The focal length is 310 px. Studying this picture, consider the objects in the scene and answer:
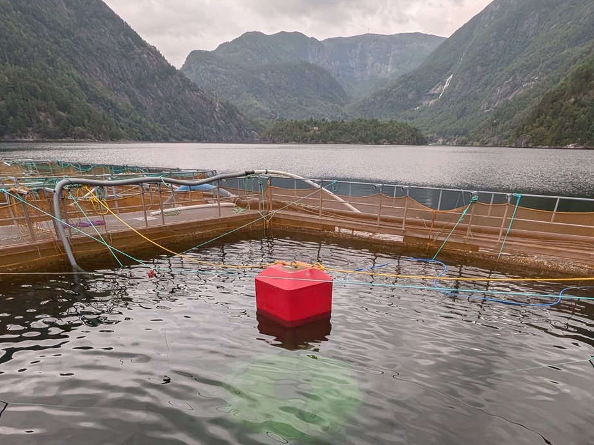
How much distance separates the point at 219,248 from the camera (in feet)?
51.4

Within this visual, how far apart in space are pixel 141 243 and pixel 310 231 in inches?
346

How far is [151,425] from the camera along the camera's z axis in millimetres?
5404

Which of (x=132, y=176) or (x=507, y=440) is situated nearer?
(x=507, y=440)

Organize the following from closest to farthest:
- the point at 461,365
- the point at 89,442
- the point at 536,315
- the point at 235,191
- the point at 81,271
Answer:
the point at 89,442 < the point at 461,365 < the point at 536,315 < the point at 81,271 < the point at 235,191

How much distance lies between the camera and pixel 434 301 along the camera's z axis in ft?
33.4

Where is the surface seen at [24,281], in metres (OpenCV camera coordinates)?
(-9.68, 2.09, 11.22)

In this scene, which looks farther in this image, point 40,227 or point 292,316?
point 40,227

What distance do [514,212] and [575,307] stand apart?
4.83 metres

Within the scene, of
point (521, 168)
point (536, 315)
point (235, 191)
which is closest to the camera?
point (536, 315)

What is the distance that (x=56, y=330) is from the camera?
829 cm

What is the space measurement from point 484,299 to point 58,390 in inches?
460

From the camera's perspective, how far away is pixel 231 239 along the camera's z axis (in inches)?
669

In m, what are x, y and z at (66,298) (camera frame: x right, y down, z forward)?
(-7.37, 2.43, 10.10)

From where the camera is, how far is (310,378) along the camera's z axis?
6.56 metres

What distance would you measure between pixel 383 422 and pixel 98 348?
663 centimetres

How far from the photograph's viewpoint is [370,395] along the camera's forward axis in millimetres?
6141

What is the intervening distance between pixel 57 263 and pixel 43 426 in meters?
9.24

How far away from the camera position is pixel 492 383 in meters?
6.54

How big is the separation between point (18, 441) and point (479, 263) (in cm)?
1513

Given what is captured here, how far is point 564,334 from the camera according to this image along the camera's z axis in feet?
27.6

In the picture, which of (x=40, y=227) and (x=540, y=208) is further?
(x=540, y=208)

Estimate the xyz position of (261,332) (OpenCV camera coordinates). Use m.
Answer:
(-0.93, 2.89, 8.22)
